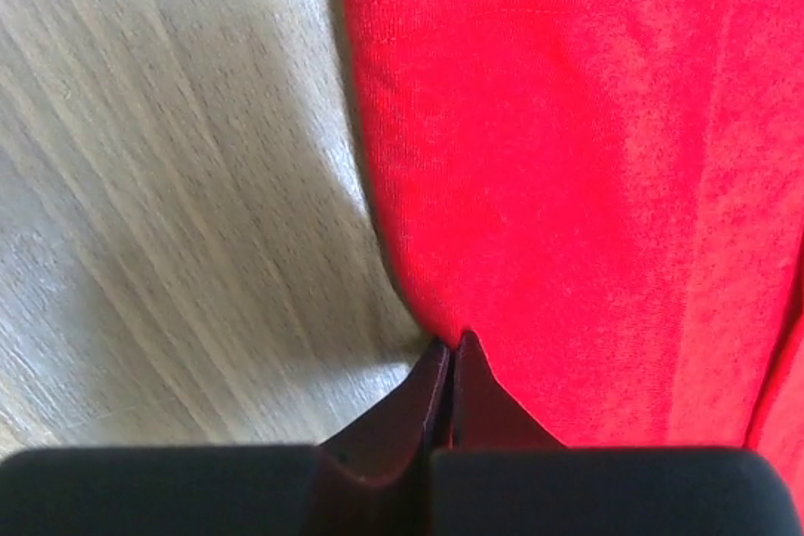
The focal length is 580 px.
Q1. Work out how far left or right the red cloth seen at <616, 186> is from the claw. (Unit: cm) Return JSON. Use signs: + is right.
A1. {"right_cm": 4.3}

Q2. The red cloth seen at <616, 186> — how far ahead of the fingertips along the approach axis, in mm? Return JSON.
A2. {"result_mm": 33}

